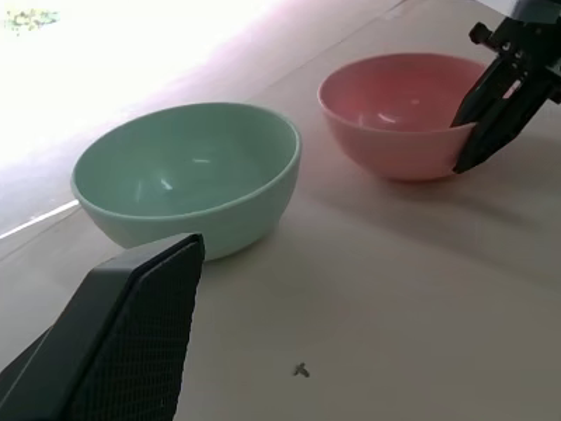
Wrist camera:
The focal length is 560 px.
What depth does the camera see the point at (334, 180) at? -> 385 mm
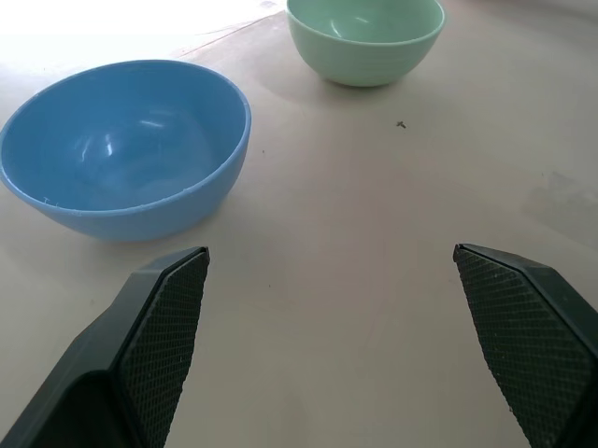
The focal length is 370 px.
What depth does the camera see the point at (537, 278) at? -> 73 mm
